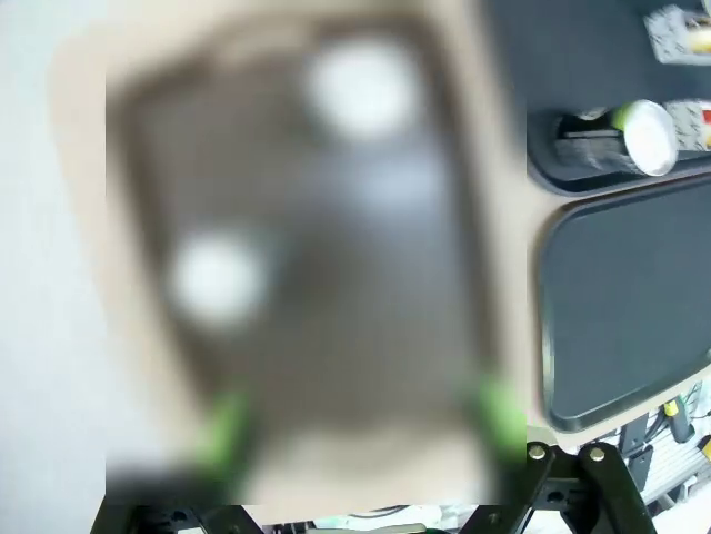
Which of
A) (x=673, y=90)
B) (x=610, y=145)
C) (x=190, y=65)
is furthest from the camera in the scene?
(x=673, y=90)

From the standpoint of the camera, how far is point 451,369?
1.223 ft

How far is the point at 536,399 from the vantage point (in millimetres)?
392

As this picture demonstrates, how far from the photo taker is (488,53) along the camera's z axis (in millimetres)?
299

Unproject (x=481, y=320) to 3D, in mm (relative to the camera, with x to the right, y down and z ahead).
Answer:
(117, 46, 361)

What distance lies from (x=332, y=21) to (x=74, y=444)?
1.803ft

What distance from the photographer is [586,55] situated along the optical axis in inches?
11.77

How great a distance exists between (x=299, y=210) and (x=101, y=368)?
0.271 m

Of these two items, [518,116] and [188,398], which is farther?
[188,398]

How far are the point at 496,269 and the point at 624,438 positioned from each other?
0.562 metres

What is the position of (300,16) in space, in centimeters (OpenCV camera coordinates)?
(-4.6, -21.2, 28.6)

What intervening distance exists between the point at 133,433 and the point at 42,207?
0.263 metres

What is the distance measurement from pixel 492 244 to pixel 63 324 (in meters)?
0.436

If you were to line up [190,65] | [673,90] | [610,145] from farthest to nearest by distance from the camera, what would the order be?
1. [673,90]
2. [190,65]
3. [610,145]

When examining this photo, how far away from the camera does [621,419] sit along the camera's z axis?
41.3cm

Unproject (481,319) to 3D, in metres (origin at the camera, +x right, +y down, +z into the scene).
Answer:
(0.117, 0.044, 0.361)

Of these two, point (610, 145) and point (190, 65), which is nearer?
point (610, 145)

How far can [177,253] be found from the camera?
1.080 ft

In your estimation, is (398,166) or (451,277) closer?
(398,166)

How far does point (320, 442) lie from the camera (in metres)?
0.386

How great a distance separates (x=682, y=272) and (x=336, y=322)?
1.333 feet

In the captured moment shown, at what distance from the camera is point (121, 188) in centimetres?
31.3

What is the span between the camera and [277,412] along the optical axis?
0.376m
